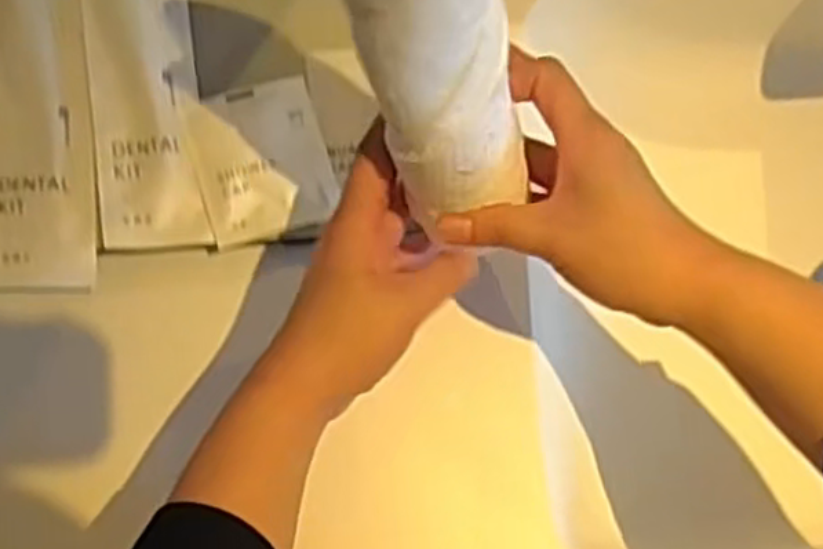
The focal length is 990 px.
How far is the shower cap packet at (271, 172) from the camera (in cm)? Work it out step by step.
Opposite edges: (259, 84), (302, 238)
True size ≈ 8.8 cm
Size in the image = sqrt((302 - 259)^2 + (238 - 84)^2) = 160 px
Distance from the camera = focal length * true size / size in the image = 990 * 8.8 / 160 = 54.5 cm
